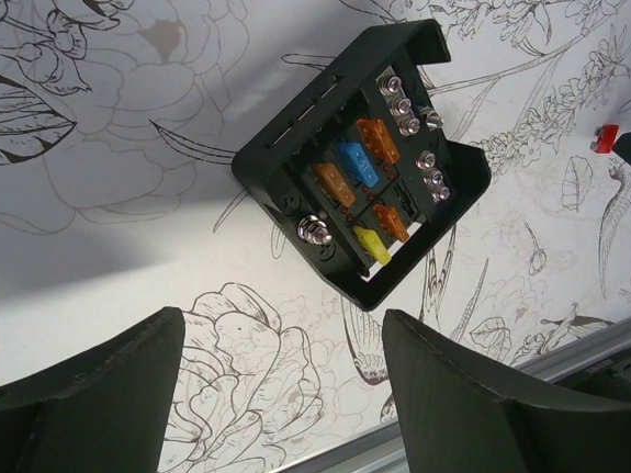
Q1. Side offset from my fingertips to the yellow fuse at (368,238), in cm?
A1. right by 3.9 centimeters

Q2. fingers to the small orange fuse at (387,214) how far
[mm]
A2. 67 millimeters

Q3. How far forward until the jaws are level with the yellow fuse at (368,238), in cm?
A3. 3.8 centimeters

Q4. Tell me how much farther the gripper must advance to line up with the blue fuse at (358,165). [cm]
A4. 4.8 centimeters

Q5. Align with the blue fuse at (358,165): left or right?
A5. right

